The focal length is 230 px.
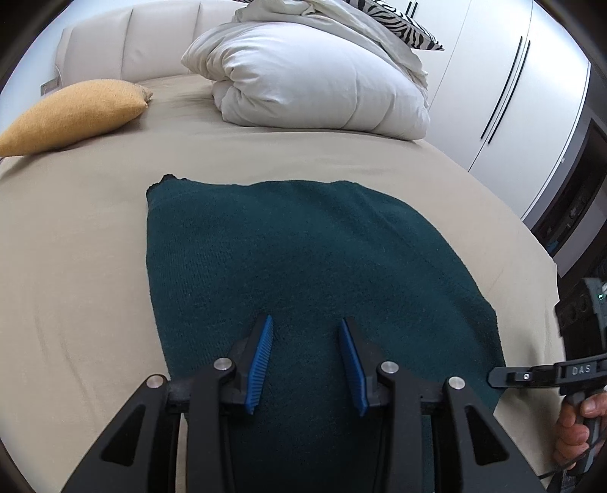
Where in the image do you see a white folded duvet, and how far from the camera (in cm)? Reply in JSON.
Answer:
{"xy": [315, 79], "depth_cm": 31.9}

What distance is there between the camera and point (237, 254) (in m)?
0.132

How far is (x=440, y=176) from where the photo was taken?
489 mm

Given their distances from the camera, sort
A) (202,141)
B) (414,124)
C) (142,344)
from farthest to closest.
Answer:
(414,124)
(202,141)
(142,344)

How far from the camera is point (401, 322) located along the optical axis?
0.434 feet

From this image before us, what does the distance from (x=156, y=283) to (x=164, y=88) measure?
100.6 cm

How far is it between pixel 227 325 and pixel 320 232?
8.9cm

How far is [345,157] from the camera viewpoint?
1.164 ft

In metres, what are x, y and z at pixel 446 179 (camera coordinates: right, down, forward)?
(0.369, -0.209, 0.493)

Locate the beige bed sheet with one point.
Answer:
(75, 284)

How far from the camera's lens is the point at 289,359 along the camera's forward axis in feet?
0.341

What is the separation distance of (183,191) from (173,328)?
0.106 meters

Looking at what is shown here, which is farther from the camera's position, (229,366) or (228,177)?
(228,177)

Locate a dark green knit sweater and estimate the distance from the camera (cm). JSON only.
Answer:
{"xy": [304, 265], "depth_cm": 13.9}

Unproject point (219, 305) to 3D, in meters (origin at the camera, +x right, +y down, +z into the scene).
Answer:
(-0.043, 0.023, 0.112)

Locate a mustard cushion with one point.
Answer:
[72, 114]

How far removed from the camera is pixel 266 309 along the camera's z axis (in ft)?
0.385

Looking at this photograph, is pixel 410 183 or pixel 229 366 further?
pixel 410 183

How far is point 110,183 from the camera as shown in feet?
0.639

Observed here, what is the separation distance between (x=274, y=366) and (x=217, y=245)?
7.7 cm

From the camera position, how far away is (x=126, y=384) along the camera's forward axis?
0.090m

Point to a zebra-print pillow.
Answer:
(398, 22)
